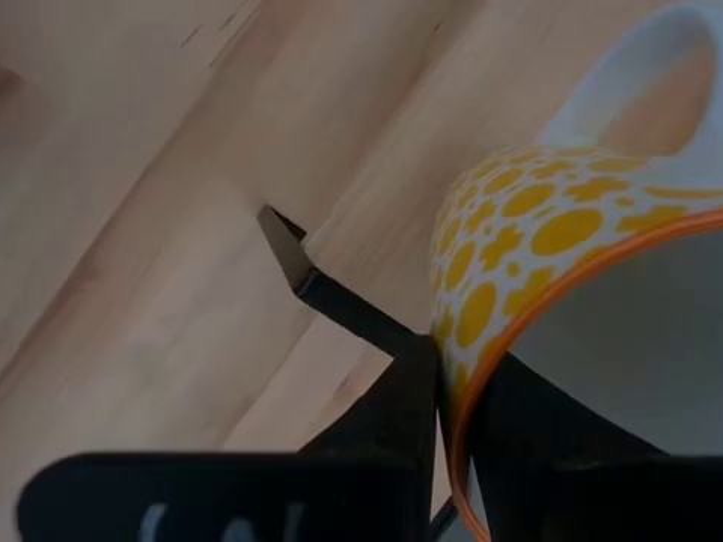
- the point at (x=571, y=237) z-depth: 8 cm.
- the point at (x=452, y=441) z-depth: 8 cm.
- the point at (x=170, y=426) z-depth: 35 cm.
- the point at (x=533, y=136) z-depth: 20 cm.
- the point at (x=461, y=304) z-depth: 10 cm.
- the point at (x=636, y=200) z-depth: 8 cm.
